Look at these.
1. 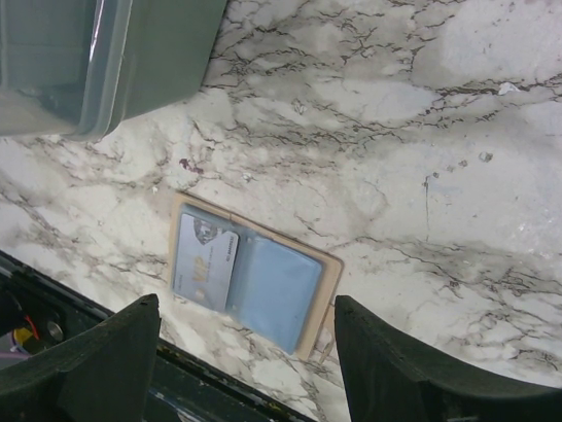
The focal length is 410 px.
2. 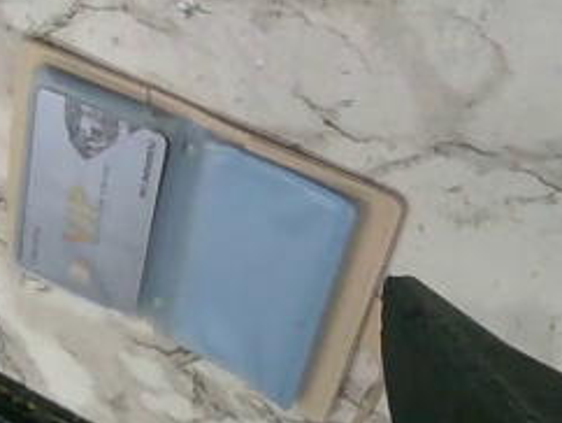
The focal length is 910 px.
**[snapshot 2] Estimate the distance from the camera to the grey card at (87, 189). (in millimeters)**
351 mm

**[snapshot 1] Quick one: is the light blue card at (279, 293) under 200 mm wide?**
yes

